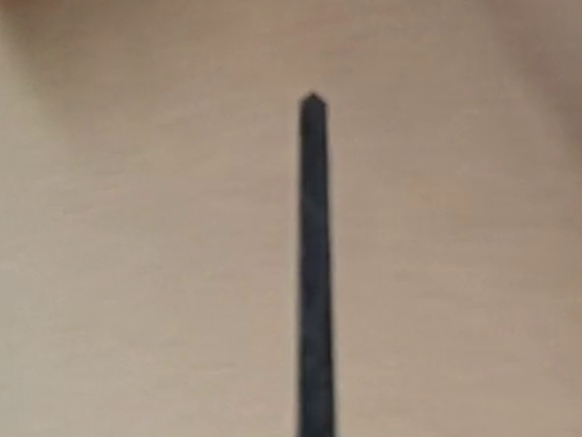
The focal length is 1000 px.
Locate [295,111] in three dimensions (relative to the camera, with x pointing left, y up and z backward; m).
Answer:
(-0.001, 0.025, -0.231)

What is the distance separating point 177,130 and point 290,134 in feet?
0.089

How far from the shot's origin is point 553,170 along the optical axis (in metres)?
0.220

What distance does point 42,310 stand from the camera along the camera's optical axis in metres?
0.239

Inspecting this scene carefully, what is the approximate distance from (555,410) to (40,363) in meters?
0.121

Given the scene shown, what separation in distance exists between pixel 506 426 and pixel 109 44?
0.130 m

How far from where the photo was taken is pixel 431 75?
0.741ft

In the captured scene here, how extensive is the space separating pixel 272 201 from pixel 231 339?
0.108 ft

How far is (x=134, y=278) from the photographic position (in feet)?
0.770

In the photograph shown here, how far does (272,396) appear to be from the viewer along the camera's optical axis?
0.747ft

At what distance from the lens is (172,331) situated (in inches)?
9.15

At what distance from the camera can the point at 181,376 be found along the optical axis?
232 millimetres

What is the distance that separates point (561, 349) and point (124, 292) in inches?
3.99

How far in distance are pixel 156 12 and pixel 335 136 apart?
54 millimetres

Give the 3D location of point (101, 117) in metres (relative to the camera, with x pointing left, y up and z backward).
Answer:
(0.046, 0.024, -0.240)

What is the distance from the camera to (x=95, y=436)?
23.5cm

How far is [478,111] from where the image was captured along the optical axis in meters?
0.223

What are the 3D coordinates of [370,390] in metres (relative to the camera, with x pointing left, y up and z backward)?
(-0.018, -0.039, -0.224)
